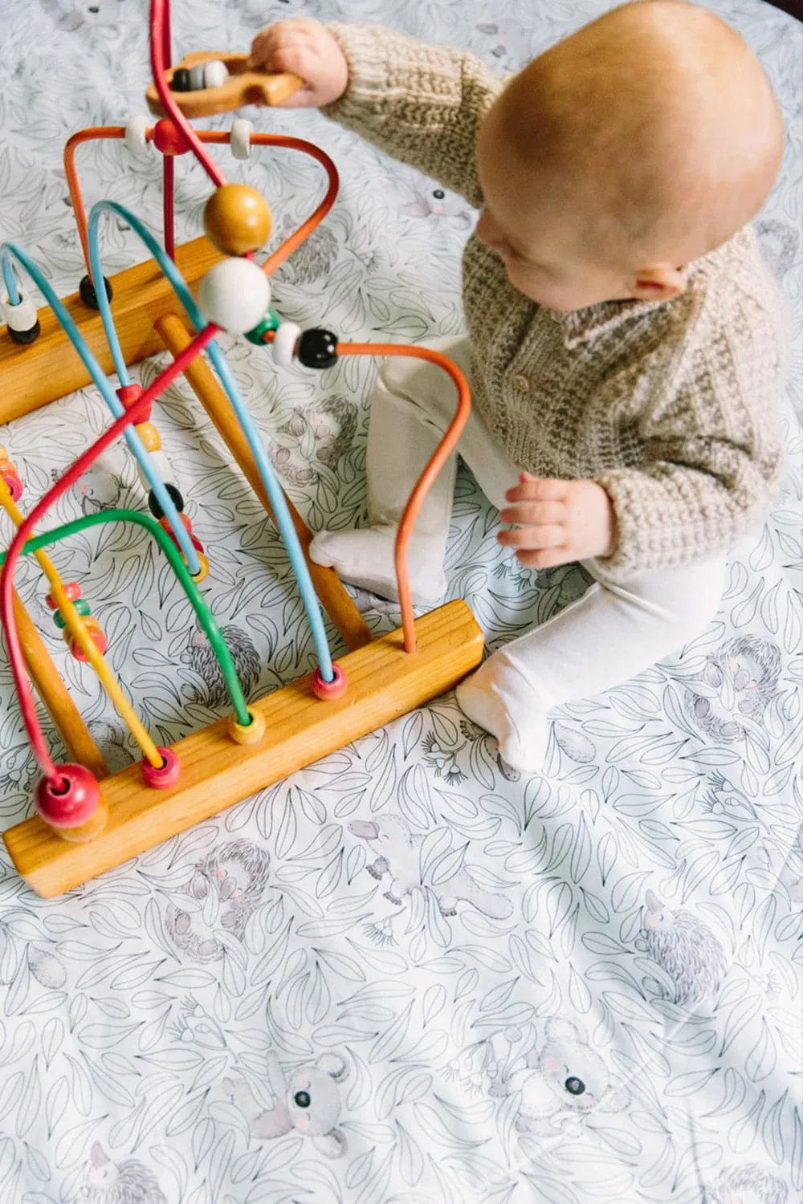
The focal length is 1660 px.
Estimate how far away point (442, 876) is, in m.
1.085
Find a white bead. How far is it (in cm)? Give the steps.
Position in the image: (235, 295)
Endpoints: (233, 334), (238, 255)
Apparent size = sqrt((238 - 233)^2 + (334 - 255)^2) = 79 px
True size: about 3.9 cm
Depth = focal length * true size / apparent size = 1660 * 3.9 / 79 = 81.9 cm
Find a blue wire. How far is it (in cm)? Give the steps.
Position in the image: (238, 407)
Endpoints: (111, 201), (332, 678)
Apparent size = sqrt((332 - 111)^2 + (678 - 201)^2) = 526 px
True size: about 29.4 cm
Depth = focal length * true size / apparent size = 1660 * 29.4 / 526 = 92.8 cm
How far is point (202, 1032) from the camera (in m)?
1.030
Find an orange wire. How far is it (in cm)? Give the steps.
Position in the image: (426, 473)
Endpoints: (412, 652), (421, 348)
Apparent size = sqrt((421 - 412)^2 + (652 - 348)^2) = 304 px
True size: about 16.8 cm
Depth = focal length * true size / apparent size = 1660 * 16.8 / 304 = 91.7 cm
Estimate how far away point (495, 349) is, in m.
1.067
